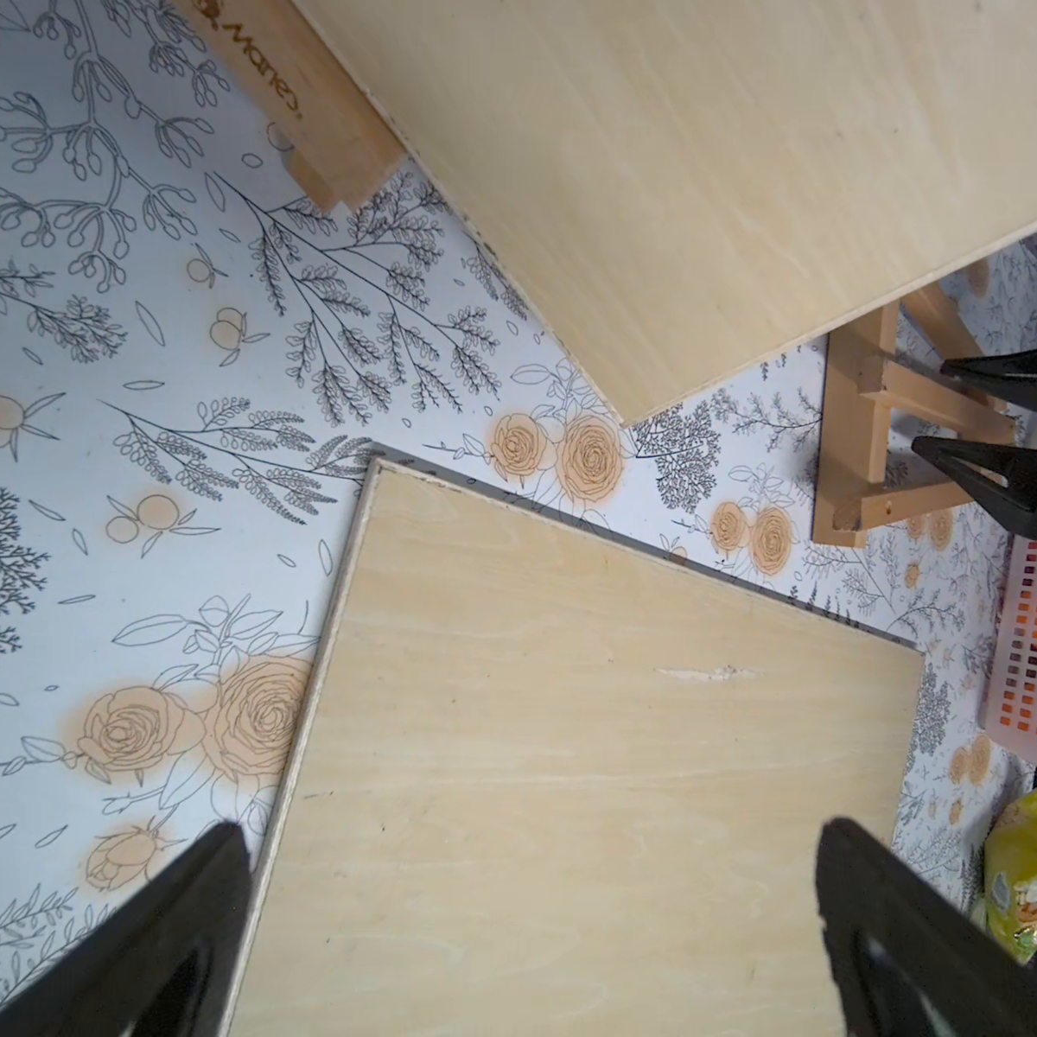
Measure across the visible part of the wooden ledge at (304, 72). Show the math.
True span ≈ 2.4 cm
Edge pixels: (260, 107), (330, 53)
Apparent span = √((330 - 260)² + (107 - 53)²) = 88 px
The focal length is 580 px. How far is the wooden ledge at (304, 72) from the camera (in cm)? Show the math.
Distance from the camera = focal length × true span / apparent span = 580 × 2.4 / 88 = 15.8 cm
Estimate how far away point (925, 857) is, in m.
0.484
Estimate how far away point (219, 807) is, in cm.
20.7
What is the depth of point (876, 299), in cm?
17.0
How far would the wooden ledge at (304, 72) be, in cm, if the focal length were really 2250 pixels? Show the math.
Distance from the camera = focal length × true span / apparent span = 2250 × 2.4 / 88 = 61.4 cm
